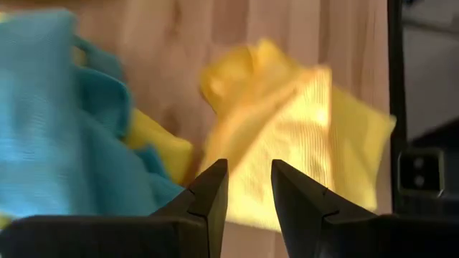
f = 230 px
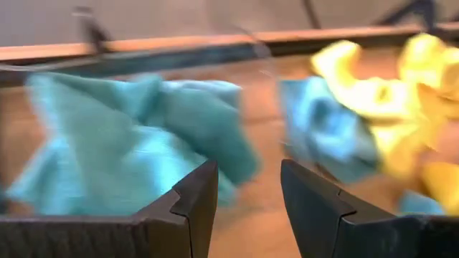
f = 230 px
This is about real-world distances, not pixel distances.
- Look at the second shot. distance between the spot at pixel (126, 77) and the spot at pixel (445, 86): 566 mm
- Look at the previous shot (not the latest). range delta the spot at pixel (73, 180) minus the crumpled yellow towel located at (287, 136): -51 mm
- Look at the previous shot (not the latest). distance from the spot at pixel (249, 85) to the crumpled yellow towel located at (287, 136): 64 mm
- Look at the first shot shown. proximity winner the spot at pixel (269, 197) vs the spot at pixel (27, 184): the spot at pixel (27, 184)
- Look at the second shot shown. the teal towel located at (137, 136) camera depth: 194 mm
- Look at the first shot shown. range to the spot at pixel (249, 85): 217 mm
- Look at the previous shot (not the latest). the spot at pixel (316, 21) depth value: 281 mm
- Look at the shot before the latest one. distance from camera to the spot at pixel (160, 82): 241 mm
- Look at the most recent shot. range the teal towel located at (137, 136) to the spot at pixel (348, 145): 238 mm
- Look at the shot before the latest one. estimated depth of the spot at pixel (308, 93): 189 mm
